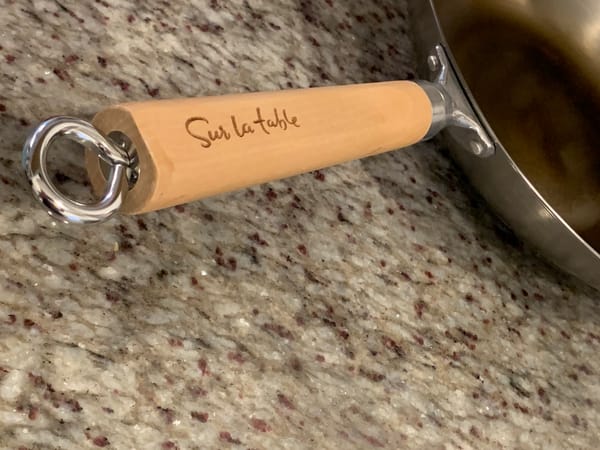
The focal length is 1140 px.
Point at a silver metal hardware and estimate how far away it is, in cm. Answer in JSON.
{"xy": [89, 143], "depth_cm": 40.0}
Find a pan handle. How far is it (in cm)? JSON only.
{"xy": [243, 141], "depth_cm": 42.3}
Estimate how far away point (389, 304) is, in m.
0.551
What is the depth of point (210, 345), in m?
0.482
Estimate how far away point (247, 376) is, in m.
0.486
